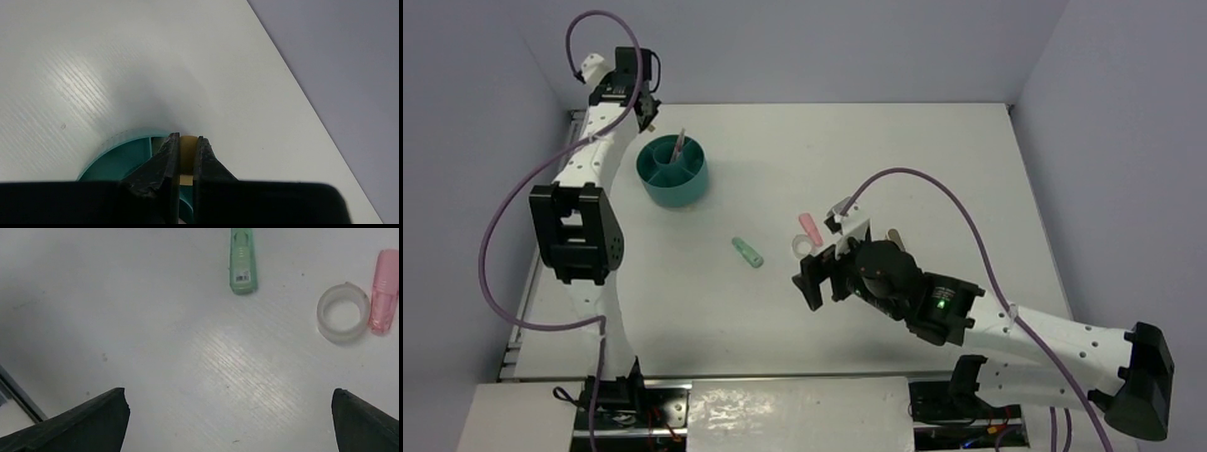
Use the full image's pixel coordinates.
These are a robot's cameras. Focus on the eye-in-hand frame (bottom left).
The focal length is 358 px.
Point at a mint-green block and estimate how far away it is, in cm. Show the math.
Location: (243, 258)
Endpoints: (230, 257), (254, 257)
Apparent size = 254 - 230 = 24 px
Actual size ≈ 2.5 cm
Distance from the camera = focal length × actual size / apparent size = 358 × 2.5 / 24 = 37.3 cm
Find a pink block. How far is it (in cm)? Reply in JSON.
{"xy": [386, 289], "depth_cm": 33.5}
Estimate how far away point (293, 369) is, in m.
0.338
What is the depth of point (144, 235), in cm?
40.9
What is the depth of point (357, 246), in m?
0.365
